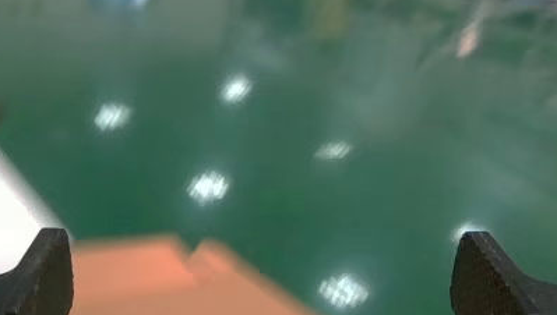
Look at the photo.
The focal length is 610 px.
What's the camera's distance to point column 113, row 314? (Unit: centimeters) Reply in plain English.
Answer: Measured from the camera, point column 113, row 314 is 41.8 cm away.
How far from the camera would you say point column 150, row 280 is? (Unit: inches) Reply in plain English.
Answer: Along the camera's viewing axis, point column 150, row 280 is 18.7 in out.
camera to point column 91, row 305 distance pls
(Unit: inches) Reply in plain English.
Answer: From the lens, point column 91, row 305 is about 16.4 in away.
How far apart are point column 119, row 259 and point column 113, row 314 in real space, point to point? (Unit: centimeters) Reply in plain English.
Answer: The direct distance between point column 119, row 259 and point column 113, row 314 works out to 6.7 cm.
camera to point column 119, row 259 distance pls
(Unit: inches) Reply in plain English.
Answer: Looking through the camera, point column 119, row 259 is about 18.8 in away.
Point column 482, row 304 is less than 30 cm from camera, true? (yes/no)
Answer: Yes.
